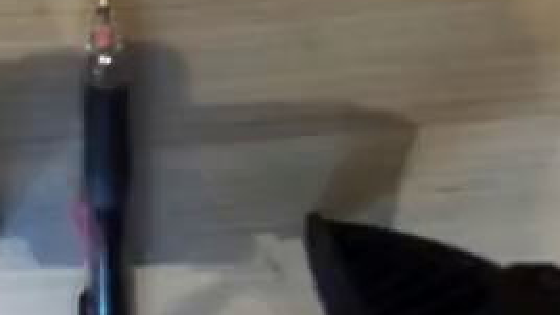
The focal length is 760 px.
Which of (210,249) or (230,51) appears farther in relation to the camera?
(210,249)

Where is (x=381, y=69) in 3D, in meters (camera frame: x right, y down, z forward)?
(0.023, -0.021, 0.187)

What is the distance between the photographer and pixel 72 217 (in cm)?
19.9

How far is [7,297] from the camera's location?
0.213 m

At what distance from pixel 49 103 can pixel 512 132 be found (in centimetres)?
11.5

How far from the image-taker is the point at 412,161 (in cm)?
20.4

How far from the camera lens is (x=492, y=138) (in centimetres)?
20.3

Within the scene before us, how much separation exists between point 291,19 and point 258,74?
15 millimetres

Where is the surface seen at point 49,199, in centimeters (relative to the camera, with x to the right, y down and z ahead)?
(-6.1, 1.1, 19.4)

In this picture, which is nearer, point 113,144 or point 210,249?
point 113,144

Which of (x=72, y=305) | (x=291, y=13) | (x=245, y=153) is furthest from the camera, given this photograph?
(x=72, y=305)

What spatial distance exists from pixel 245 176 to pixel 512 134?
6.7 centimetres

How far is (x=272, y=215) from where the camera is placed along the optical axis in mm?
208

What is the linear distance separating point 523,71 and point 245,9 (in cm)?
6.8

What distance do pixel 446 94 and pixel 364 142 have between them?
0.022 m

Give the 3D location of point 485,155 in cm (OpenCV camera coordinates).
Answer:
(5.1, 0.0, 20.6)

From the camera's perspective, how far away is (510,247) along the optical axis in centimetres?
22.8

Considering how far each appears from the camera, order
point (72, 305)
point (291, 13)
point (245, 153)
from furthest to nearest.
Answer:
point (72, 305)
point (245, 153)
point (291, 13)

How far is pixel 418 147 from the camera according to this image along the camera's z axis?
0.662 feet

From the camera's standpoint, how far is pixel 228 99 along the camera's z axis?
7.28 inches

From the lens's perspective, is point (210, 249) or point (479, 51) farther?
point (210, 249)

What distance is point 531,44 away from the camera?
18.9cm
